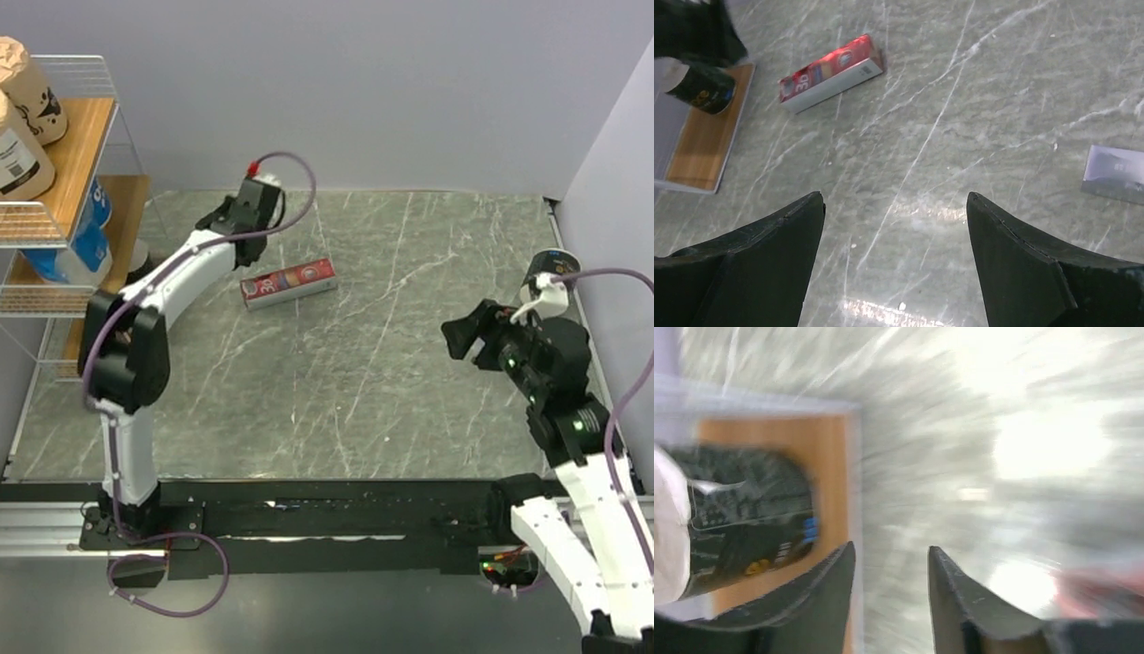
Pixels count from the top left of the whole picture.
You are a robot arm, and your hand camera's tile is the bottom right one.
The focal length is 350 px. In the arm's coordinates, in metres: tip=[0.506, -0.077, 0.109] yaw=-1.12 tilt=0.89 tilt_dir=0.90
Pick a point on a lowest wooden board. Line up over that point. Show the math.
Lowest wooden board: at (778, 440)
Spot straight below the gripper: (958, 526)
Offset right in the image ≈ -0.154 m
Offset up in the image ≈ 0.060 m
Image right, in the arm's axes = (cos(yaw), sin(yaw)) = (cos(-1.12), sin(-1.12)) = (0.436, -0.900)
Image up, in the arm's axes = (-sin(yaw), cos(yaw)) = (0.900, 0.436)
Move = offset right × image right + offset up × image up = -0.154 × (0.436, -0.900) + 0.060 × (0.900, 0.436) = (-0.013, 0.165) m
New position = tip + move = (0.506, -0.077) + (-0.013, 0.165) = (0.493, 0.088) m
Distance to move = √((-0.013)² + 0.165²) = 0.166 m
Lined up before moving (within 0.02 m)? 0.166 ≥ 0.02, so no
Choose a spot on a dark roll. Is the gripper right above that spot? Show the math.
Dark roll: at (742, 519)
Spot straight below the gripper: (958, 526)
Offset right in the image ≈ -0.111 m
Offset up in the image ≈ 0.005 m
Image right, in the arm's axes = (cos(yaw), sin(yaw)) = (cos(-1.12), sin(-1.12)) = (0.436, -0.900)
Image up, in the arm's axes = (-sin(yaw), cos(yaw)) = (0.900, 0.436)
Move = offset right × image right + offset up × image up = -0.111 × (0.436, -0.900) + 0.005 × (0.900, 0.436) = (-0.044, 0.102) m
New position = tip + move = (0.506, -0.077) + (-0.044, 0.102) = (0.462, 0.025) m
Distance to move = √((-0.044)² + 0.102²) = 0.111 m
Lined up (within 0.02 m)? 0.111 ≥ 0.02, so no
